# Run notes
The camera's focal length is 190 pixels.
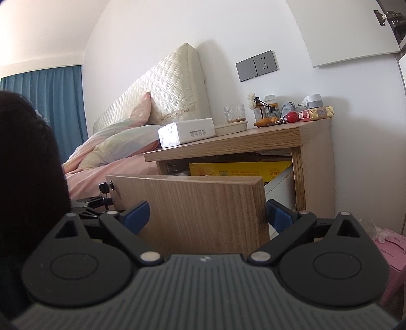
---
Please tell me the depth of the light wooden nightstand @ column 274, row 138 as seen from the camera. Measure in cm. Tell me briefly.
Maybe 24 cm.
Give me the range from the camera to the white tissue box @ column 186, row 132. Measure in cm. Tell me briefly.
47 cm from the camera.
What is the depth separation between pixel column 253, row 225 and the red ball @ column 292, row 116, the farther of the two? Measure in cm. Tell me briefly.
It's 32 cm deeper.
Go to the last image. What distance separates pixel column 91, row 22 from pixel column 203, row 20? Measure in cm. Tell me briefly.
It's about 257 cm.
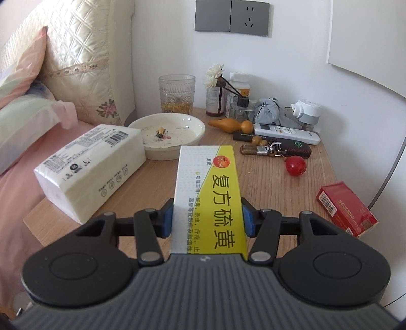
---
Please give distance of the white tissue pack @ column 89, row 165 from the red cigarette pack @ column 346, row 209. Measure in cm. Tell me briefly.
Somewhere around 29 cm.
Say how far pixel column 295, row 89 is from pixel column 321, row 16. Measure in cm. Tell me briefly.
~20 cm
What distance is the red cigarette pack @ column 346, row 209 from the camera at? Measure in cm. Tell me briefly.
About 17 cm.
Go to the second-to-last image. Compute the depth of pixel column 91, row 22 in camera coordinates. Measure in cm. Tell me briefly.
Somewhere near 195 cm.
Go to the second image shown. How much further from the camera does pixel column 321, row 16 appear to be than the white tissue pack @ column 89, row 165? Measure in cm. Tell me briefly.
Close to 10 cm.
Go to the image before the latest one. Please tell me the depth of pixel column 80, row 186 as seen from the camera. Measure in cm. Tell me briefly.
The camera is 46 cm from pixel column 80, row 186.
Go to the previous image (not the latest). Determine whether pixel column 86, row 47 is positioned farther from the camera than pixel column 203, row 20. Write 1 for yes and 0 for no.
1
